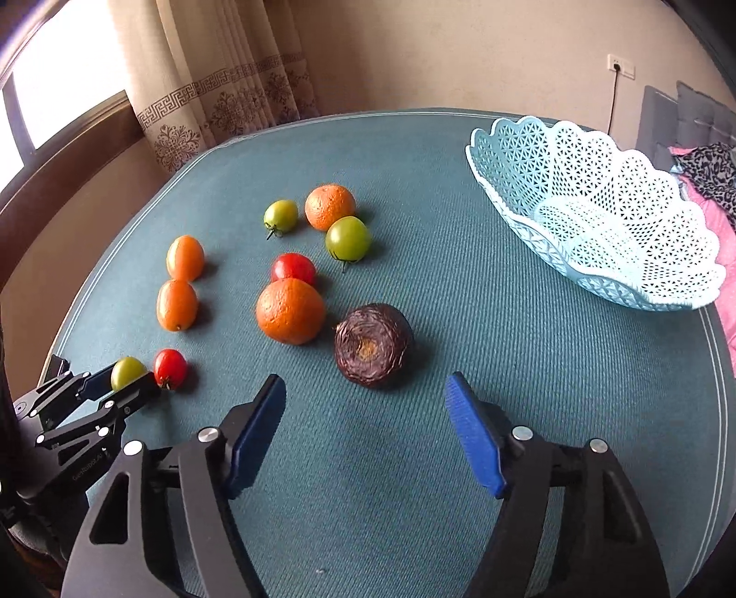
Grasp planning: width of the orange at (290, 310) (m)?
0.038 metres
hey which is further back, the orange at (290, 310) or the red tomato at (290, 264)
the red tomato
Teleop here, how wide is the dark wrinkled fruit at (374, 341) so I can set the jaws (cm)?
3.7 centimetres
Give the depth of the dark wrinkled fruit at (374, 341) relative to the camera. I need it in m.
0.130 metres
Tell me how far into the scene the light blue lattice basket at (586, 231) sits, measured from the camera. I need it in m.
0.166 metres
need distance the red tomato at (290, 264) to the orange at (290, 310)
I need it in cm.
4.5 centimetres
